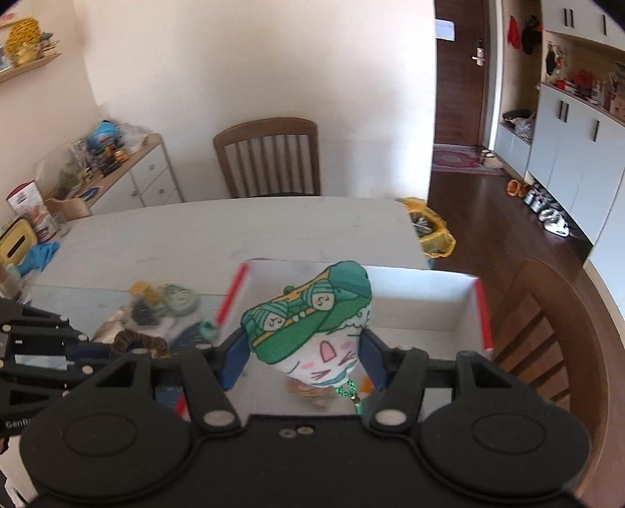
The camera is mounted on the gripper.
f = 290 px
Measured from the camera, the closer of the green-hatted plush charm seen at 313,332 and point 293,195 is the green-hatted plush charm seen at 313,332.
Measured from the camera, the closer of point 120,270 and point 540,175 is point 120,270.
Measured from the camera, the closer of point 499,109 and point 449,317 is point 449,317.
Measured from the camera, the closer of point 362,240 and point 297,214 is point 362,240.
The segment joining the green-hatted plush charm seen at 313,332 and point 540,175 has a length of 2476 mm.
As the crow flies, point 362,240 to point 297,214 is 157 mm.
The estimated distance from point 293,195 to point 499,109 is 2355 mm.
